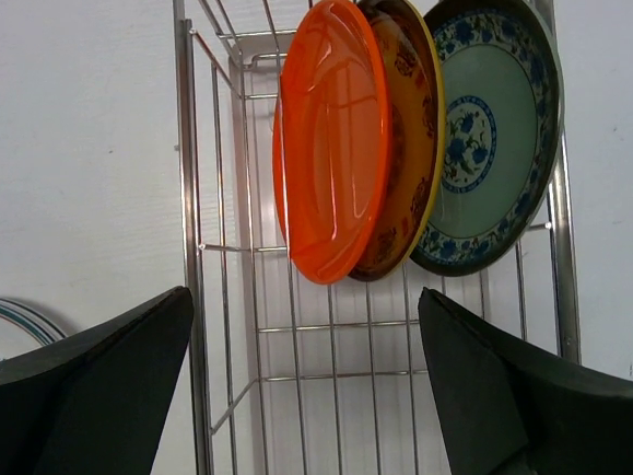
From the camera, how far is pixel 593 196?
1.083 feet

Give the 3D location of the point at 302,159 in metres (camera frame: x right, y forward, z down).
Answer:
(-0.009, 0.281, -0.051)

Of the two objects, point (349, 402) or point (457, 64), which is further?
point (349, 402)

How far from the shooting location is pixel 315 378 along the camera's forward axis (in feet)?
1.058

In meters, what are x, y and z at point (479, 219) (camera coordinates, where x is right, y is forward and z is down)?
(0.088, 0.231, -0.010)

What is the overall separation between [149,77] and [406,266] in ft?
0.838

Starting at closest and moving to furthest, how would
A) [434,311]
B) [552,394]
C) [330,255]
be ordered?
[552,394] < [434,311] < [330,255]

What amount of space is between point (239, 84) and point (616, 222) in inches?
12.37

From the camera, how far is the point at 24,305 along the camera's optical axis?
34.7cm

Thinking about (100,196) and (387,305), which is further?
(100,196)

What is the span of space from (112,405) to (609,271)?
1.180 feet

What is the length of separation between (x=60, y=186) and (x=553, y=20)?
0.358 meters

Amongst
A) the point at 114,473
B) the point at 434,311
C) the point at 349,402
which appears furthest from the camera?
the point at 349,402

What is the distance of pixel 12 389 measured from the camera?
64 mm

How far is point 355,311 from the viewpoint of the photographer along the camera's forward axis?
325 mm

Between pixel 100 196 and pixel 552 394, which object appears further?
pixel 100 196

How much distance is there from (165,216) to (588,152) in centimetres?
33.9

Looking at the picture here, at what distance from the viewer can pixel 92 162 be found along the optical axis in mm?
351

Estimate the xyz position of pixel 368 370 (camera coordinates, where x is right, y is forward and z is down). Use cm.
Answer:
(4.0, 32.2, 10.1)

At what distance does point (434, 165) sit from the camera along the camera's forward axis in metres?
0.176

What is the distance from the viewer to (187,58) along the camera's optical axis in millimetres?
209

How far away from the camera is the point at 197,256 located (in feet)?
0.665

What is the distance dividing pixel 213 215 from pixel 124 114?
111mm
